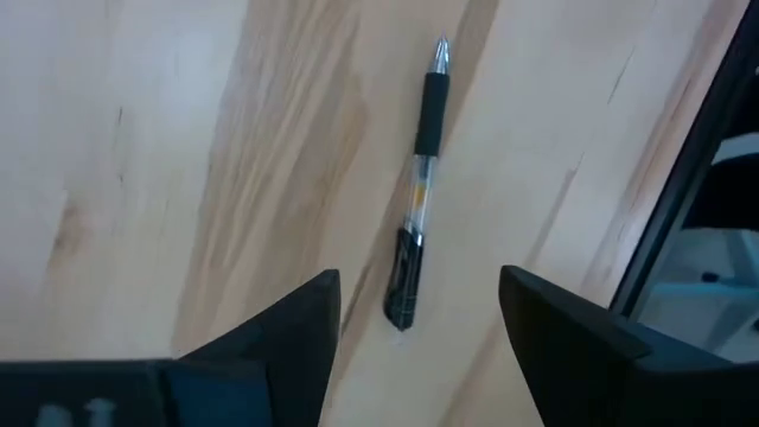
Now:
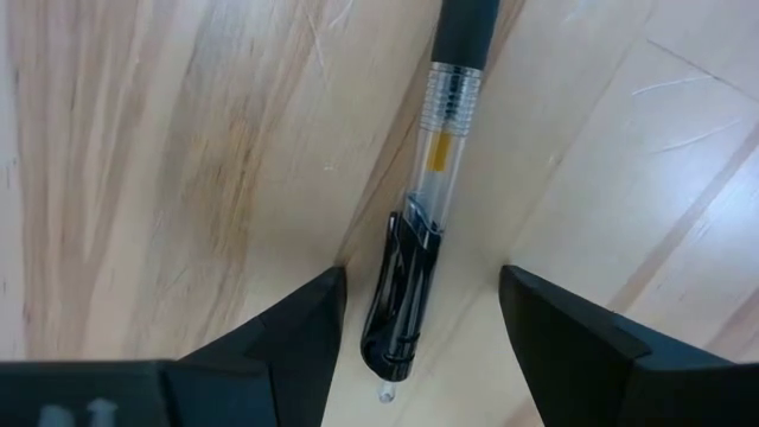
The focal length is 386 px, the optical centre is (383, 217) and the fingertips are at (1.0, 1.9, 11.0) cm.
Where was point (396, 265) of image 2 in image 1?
[402, 258]
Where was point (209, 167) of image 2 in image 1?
[302, 209]
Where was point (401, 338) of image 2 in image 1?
[408, 298]
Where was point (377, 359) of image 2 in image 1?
[395, 314]
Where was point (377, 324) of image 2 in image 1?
[393, 292]
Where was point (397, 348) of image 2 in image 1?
[406, 305]
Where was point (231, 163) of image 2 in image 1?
[314, 206]
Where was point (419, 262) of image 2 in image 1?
[415, 253]
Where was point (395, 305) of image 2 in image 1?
[402, 280]
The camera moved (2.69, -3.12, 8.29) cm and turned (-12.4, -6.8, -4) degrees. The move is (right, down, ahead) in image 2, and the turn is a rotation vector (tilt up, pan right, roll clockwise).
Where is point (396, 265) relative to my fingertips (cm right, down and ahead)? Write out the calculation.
Same point in image 1: (402, 258)
Lens distortion: small
Corrected for the turn = (402, 258) rotated by (12.4, 6.8, 4) degrees = (449, 177)
Disparity in y = 177 - 265 = -88 px
Pixels from centre = 177 - 217 = -40 px
Depth = (focal length * move down - pixels from centre * move ahead) / disparity = (386 * (-3.12) - (-40) * 8.29) / (-88) = (-1204.32 - (-331.6)) / (-88) = -872.72 / (-88) = 9.9 cm
Right of the camera = (x - centre x) * depth / focal length = (396 - 383) * 9.9 / 386 = 0.3 cm
Down from the camera = (y - centre y) * depth / focal length = (265 - 217) * 9.9 / 386 = 1.2 cm
Offset = (right, down, depth) - fingertips = (0.3, 1.2, 9.9) - (1.0, 1.9, 11.0) = (-0.7, -0.7, -1.1) cm
Between the fingers? maybe
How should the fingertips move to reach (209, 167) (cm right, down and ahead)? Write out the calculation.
Same point in image 1: (302, 209)
Lens distortion: small
Corrected for the turn = (302, 209) rotated by (12.4, 6.8, 4) degrees = (351, 120)
Disparity in x = 351 - 209 = 142 px
Pixels from centre = 351 - 383 = -32 px
Depth = (focal length * move right - pixels from centre * move ahead) / disparity = (386 * 2.69 - (-32) * 8.29) / 142 = (1038.34 - (-265.28)) / 142 = 1303.62 / 142 = 9.2 cm
Right of the camera = (x - centre x) * depth / focal length = (209 - 383) * 9.2 / 386 = -4.1 cm
Down from the camera = (y - centre y) * depth / focal length = (167 - 217) * 9.2 / 386 = -1.2 cm
Offset = (right, down, depth) - fingertips = (-4.1, -1.2, 9.2) - (1.0, 1.9, 11.0) = (-5.1, -3.1, -1.8) cm
Between the fingers? no
